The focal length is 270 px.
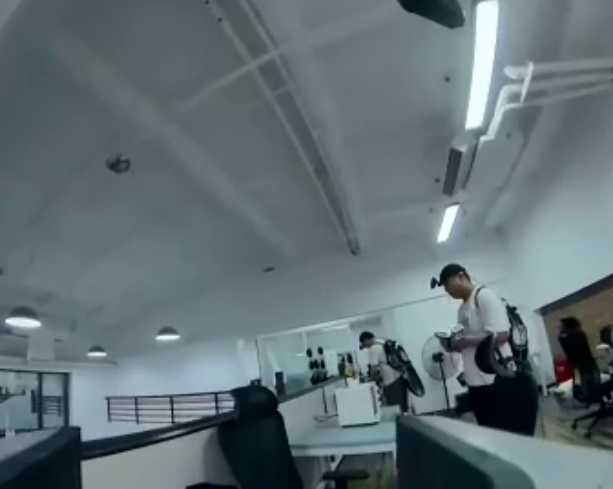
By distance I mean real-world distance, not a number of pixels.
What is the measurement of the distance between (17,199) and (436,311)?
266.14 inches

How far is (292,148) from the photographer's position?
10.340ft

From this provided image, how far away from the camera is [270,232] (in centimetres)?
455.1

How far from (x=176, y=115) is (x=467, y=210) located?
4.478m

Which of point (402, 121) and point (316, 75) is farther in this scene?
point (402, 121)

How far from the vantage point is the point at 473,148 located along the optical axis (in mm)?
2601

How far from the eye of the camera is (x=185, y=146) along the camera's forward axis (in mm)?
2689

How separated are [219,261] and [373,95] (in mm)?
3637

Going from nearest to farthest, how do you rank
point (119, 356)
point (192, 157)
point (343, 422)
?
point (343, 422) → point (192, 157) → point (119, 356)

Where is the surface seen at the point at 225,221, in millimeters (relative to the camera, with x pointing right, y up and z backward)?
(-1171, 358, -3949)

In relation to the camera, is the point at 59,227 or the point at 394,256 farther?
the point at 394,256

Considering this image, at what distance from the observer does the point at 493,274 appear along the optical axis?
193.54 inches

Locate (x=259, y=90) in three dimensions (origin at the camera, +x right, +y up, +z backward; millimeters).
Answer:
(-371, 1426, -2417)

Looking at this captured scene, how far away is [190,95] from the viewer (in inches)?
89.24

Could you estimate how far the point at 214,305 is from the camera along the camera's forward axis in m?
5.686

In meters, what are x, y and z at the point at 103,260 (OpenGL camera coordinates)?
(-3.296, -0.151, -3.738)

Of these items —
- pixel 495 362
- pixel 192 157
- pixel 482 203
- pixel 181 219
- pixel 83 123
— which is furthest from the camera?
pixel 482 203

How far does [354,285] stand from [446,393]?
260.4 centimetres

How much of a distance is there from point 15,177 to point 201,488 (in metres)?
3.562

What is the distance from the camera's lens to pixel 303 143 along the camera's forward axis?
296.9 cm

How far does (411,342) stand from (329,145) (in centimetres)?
385.1

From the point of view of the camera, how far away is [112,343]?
17.286 ft

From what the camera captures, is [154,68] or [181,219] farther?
[181,219]
